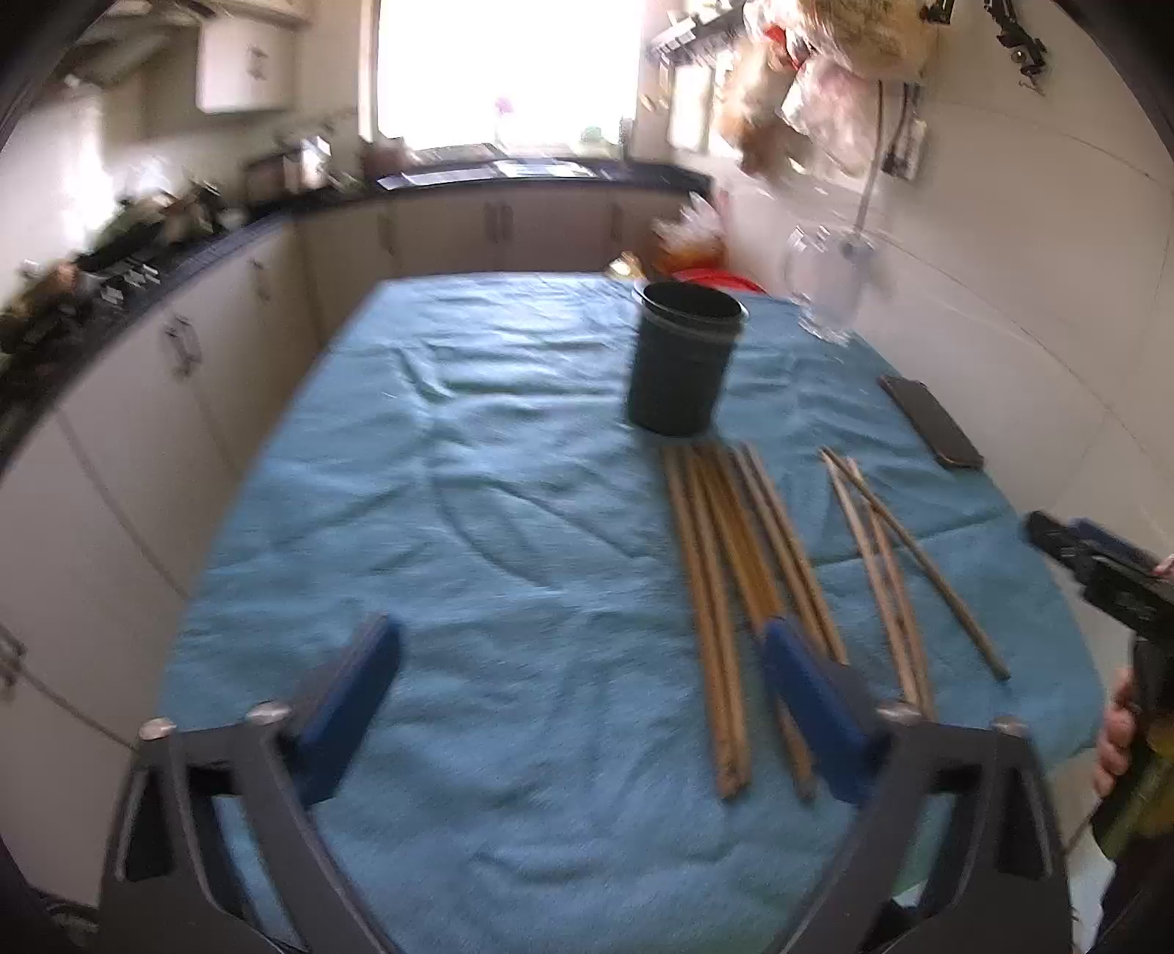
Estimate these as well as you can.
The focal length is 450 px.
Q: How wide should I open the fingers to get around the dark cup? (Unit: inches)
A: About 2.7 inches
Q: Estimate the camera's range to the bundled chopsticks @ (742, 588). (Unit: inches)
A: About 9.4 inches
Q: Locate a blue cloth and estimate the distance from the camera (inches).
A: (441, 514), 10.6 inches
